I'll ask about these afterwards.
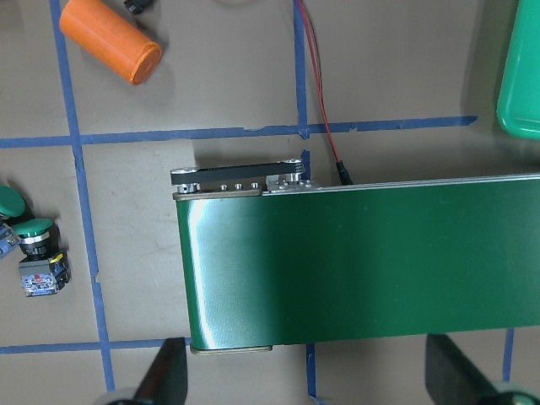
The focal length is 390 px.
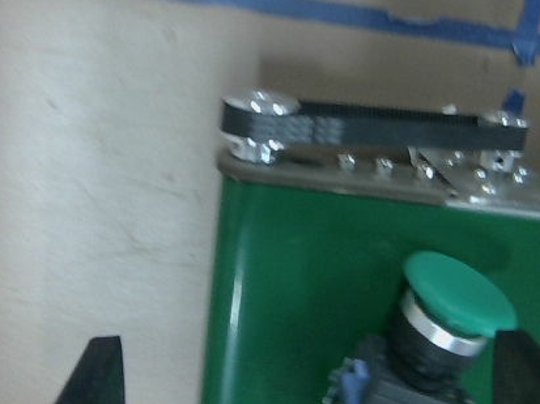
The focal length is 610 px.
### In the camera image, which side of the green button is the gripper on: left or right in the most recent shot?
Left.

